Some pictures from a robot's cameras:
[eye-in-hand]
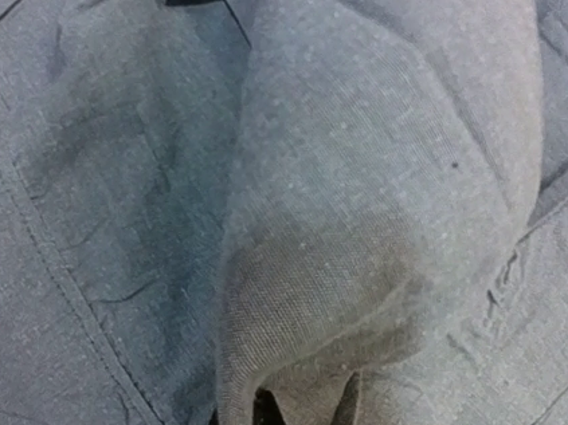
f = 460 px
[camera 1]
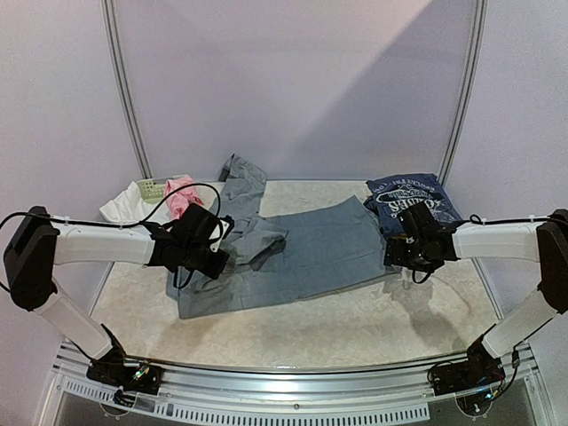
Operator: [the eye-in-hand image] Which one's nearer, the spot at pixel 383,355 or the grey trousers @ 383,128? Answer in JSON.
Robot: {"estimate": "grey trousers @ 383,128"}
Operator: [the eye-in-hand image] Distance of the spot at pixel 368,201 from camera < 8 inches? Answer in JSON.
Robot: {"estimate": true}
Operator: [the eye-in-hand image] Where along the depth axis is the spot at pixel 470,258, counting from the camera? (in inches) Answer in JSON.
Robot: {"estimate_in": 4.4}
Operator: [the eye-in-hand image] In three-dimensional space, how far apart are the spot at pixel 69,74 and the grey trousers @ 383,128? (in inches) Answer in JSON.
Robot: {"estimate_in": 5.0}
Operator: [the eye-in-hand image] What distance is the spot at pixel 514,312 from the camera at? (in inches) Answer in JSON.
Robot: {"estimate_in": 5.8}
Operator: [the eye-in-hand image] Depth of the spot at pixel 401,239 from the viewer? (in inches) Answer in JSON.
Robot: {"estimate_in": 3.9}
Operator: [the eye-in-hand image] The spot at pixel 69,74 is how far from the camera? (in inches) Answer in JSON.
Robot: {"estimate_in": 6.3}
